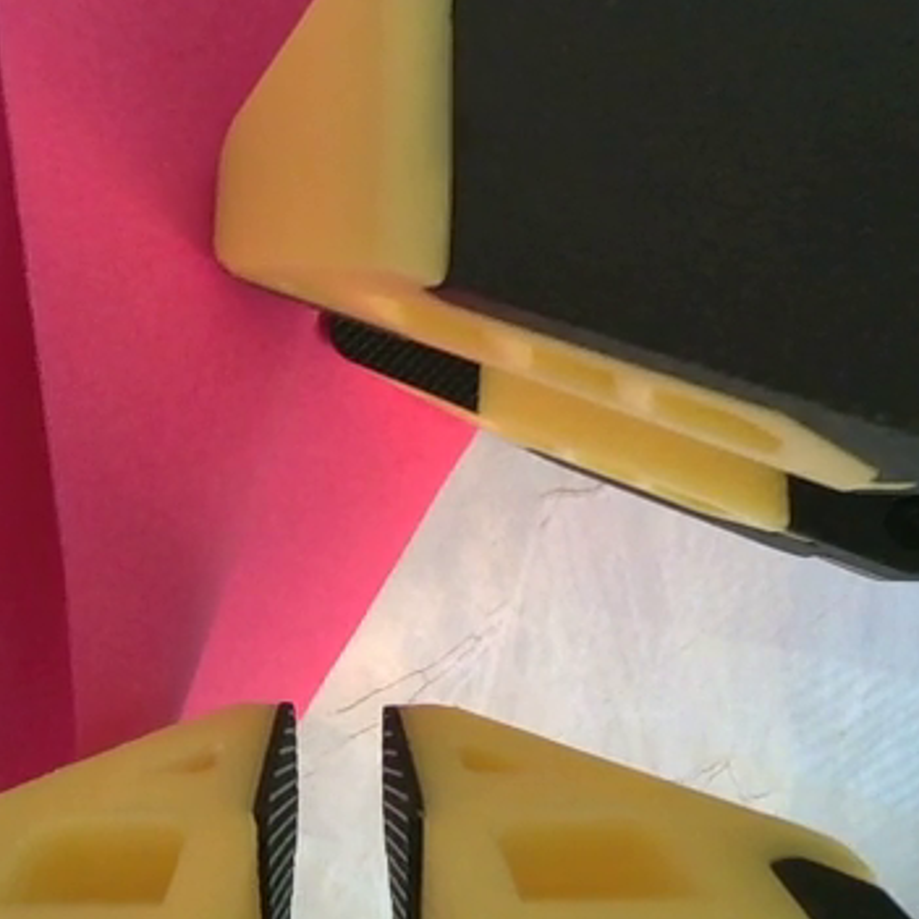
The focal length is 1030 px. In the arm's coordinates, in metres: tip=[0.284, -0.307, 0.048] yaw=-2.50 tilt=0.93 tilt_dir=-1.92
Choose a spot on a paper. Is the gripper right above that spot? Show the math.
Paper: pixel (184, 496)
Where the gripper would land: (153, 695)
Gap right in the picture: about 0.004 m
Gap up in the picture: about 0.021 m
Picture right, in the arm's axes = (cos(yaw), sin(yaw)) = (cos(-2.50), sin(-2.50)) = (-0.801, -0.598)
Picture up, in the arm's axes = (-sin(yaw), cos(yaw)) = (0.598, -0.801)
Move = gap right * picture right + gap up * picture up = 0.004 * (-0.801, -0.598) + 0.021 * (0.598, -0.801) = (0.009, -0.019) m
New position = tip + move = (0.284, -0.307) + (0.009, -0.019) = (0.293, -0.326) m
Length of the move = sqrt(0.009^2 + (-0.019)^2) = 0.021 m
Lined up (within 0.02 m)? 0.021 >= 0.02, so no
